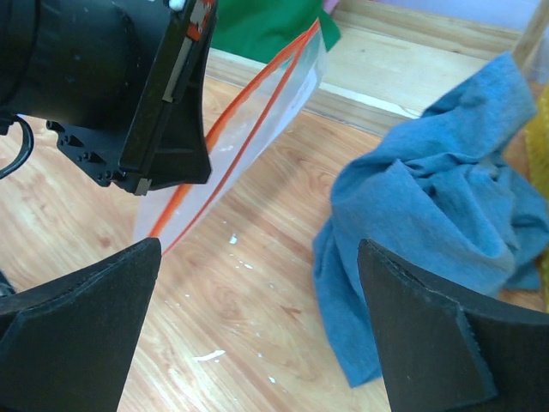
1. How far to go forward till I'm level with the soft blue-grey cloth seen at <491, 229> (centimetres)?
about 6.4 cm
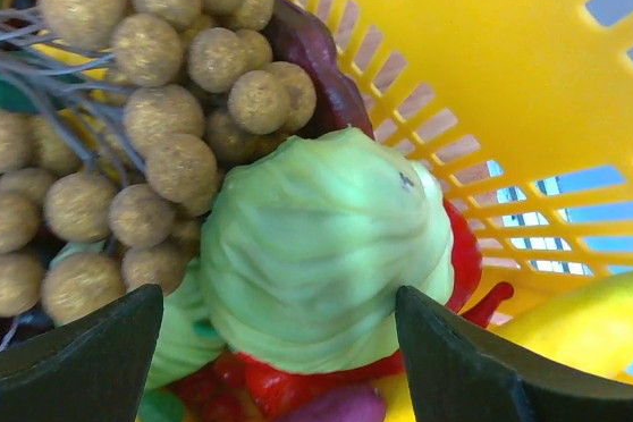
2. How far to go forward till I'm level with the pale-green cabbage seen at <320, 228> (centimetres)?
about 0.8 cm
